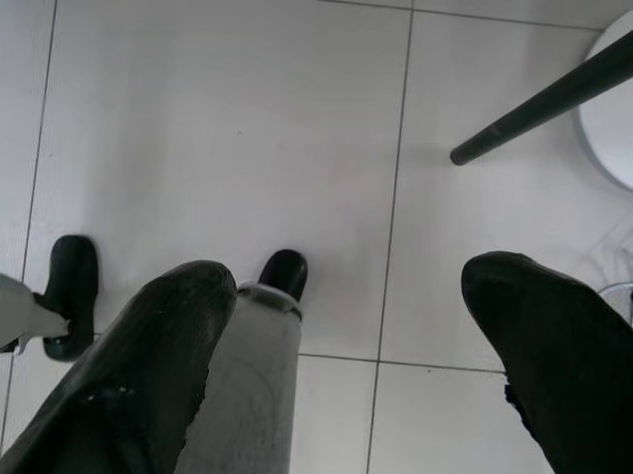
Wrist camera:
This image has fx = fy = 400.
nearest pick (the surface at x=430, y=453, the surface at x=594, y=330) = The surface at x=594, y=330
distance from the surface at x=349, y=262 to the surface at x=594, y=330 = 21.7 inches
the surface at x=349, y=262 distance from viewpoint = 24.2 inches
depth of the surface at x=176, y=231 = 24.0 inches
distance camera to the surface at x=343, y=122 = 24.3 inches
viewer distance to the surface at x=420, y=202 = 24.3 inches
